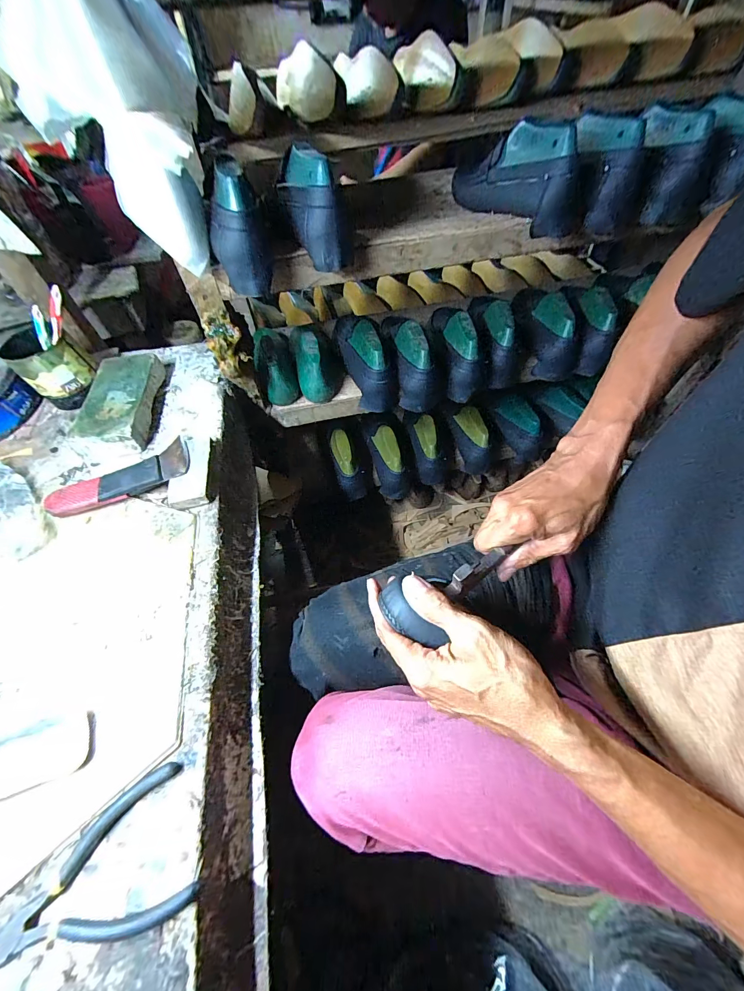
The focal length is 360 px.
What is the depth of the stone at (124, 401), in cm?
54.8
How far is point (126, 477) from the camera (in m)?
0.462
